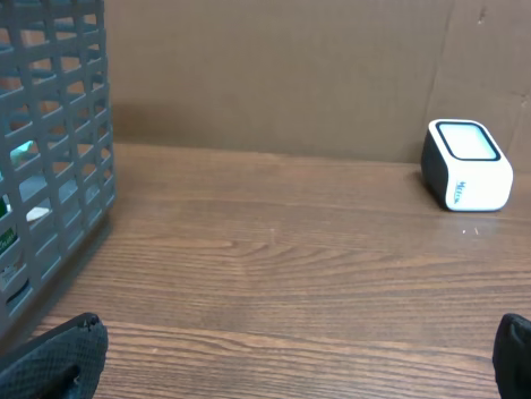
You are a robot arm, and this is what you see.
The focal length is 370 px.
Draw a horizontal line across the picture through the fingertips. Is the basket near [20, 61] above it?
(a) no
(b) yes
(b) yes
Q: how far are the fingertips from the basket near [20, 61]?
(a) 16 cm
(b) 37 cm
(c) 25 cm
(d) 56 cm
(c) 25 cm
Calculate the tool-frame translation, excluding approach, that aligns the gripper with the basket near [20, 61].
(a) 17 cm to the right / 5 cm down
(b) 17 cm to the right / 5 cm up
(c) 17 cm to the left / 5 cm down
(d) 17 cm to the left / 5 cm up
(d) 17 cm to the left / 5 cm up
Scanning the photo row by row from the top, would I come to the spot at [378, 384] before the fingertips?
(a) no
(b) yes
(a) no
